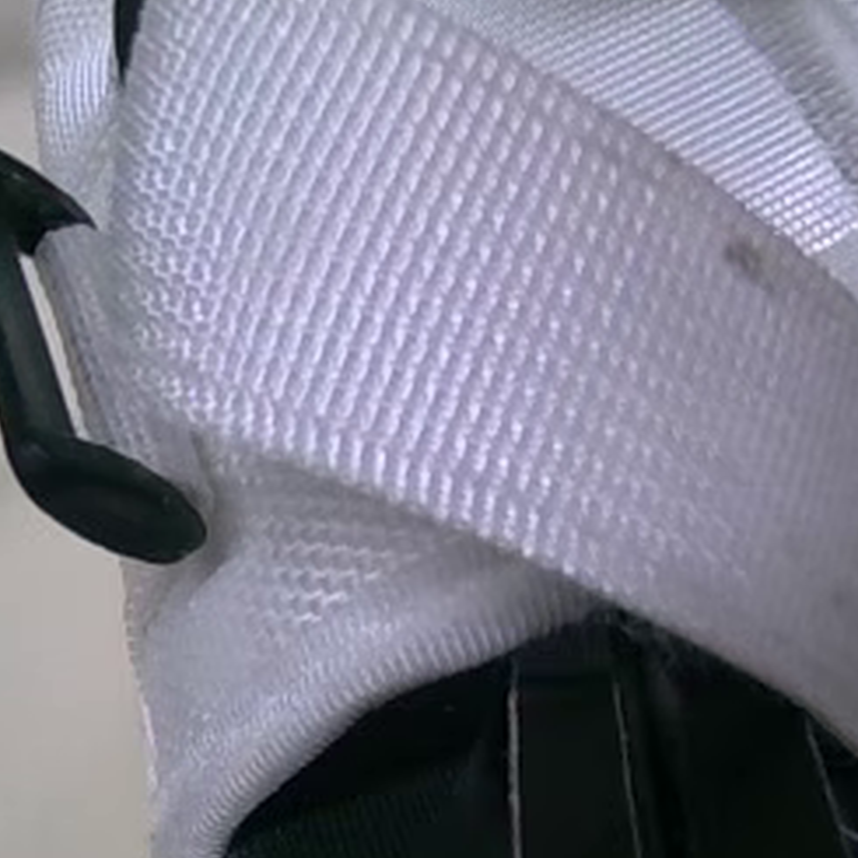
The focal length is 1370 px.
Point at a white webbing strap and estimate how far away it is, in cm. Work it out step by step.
Position in the image: (429, 288)
Edges: (568, 580), (761, 226)
Size in pixels = √((761 − 568)² + (580 − 226)²) = 403 px
Physical size ≈ 2.1 cm
Distance = focal length × physical size ÷ size in pixels = 1370 × 2.1 ÷ 403 = 7.1 cm
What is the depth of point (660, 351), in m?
0.07
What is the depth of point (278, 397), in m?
0.07
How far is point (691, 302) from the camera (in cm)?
7.0
